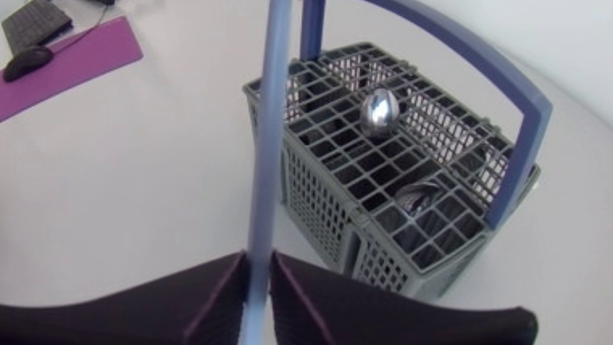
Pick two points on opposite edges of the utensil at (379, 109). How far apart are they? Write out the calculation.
True size ≈ 3.3 cm
Edge pixels: (379, 89), (379, 136)
Apparent size = 136 - 89 = 47 px
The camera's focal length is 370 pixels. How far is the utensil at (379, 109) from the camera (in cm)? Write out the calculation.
Depth = focal length · true size / apparent size = 370 · 3.3 / 47 = 26.0 cm
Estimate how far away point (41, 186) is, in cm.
42.1
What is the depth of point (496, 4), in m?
0.54
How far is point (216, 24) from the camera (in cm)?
67.1
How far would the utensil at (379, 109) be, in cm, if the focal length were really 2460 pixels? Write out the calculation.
Depth = focal length · true size / apparent size = 2460 · 3.3 / 47 = 172.7 cm
